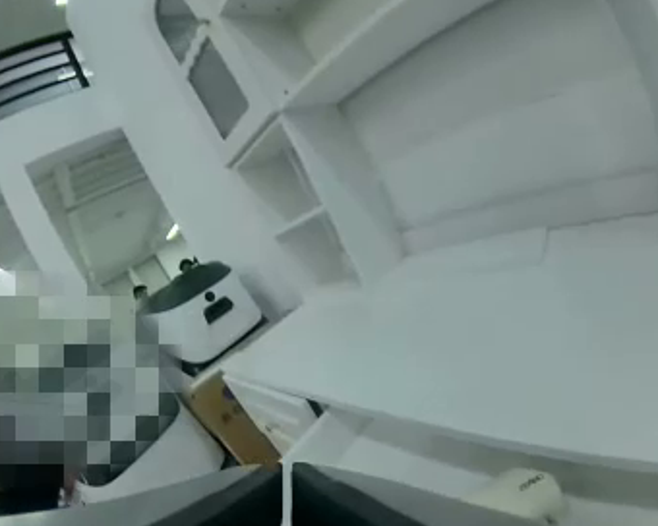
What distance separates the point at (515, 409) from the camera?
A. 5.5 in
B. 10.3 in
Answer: B. 10.3 in
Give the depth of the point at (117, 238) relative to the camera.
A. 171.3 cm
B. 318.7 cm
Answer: B. 318.7 cm
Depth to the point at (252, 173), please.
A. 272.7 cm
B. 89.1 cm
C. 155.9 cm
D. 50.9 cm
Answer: B. 89.1 cm
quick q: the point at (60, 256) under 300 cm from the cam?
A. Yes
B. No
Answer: A. Yes
